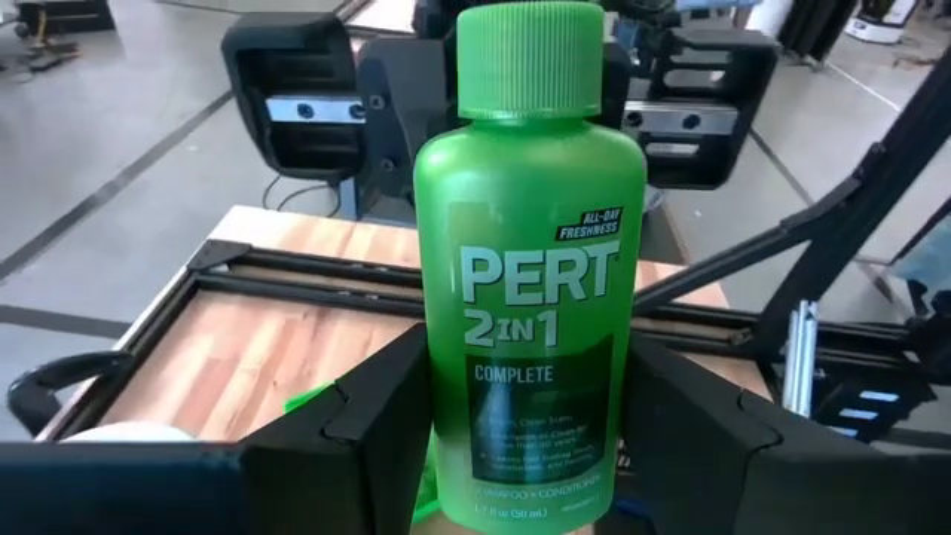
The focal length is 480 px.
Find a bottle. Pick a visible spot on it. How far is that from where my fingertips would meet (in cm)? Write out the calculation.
Where the fingertips would meet: pixel (523, 356), depth ≈ 11.0 cm
Bottle: pixel (529, 179), depth ≈ 6.8 cm
Ahead = object depth − fingertip depth = 6.8 − 11.0 = -4.2 cm
Right of the fingertips ≈ -0.3 cm
Down from the fingertips ≈ -3.2 cm
Distance = √(ahead² + right² + down²) = √((-4.2)² + (-0.3)² + (-3.2)²) = 5.3 cm
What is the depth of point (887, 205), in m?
0.467
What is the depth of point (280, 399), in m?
0.508
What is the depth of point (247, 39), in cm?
16.3
